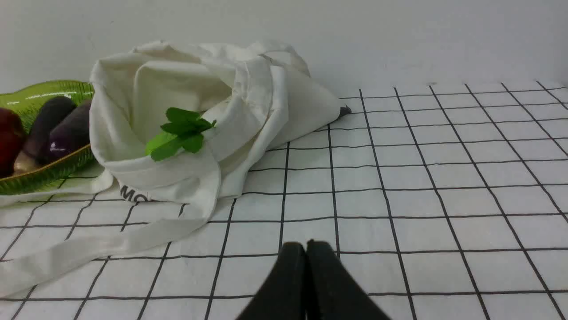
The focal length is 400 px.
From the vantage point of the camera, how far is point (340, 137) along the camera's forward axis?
1.541 feet

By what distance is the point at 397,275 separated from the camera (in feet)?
0.985

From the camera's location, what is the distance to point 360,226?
1.129 ft

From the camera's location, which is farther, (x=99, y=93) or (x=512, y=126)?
(x=512, y=126)

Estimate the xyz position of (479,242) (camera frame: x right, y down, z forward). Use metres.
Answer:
(0.148, 0.059, 0.320)

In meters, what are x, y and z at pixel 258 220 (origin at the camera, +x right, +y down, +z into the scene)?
(-0.031, 0.048, 0.362)

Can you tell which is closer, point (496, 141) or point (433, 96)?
point (496, 141)

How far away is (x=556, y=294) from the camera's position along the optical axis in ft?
0.909

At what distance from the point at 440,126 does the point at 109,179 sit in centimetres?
36.7

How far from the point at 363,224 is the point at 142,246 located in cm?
18.9

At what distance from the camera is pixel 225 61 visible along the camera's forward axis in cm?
42.3

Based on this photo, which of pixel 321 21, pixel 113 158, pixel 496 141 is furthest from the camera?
pixel 321 21

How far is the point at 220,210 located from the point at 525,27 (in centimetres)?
43.8

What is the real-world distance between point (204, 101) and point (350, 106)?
0.190 m

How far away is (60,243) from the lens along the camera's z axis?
1.067 ft

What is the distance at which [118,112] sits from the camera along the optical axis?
421mm

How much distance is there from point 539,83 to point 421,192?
0.978ft

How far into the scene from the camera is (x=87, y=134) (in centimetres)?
43.0

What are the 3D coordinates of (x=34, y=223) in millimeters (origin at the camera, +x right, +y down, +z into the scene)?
(-243, 53, 382)

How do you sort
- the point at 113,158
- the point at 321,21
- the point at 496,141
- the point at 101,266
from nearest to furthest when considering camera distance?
the point at 101,266
the point at 113,158
the point at 496,141
the point at 321,21

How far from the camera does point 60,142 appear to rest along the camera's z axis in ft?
1.356

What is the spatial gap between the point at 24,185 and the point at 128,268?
161 mm

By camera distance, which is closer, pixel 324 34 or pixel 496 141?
pixel 496 141
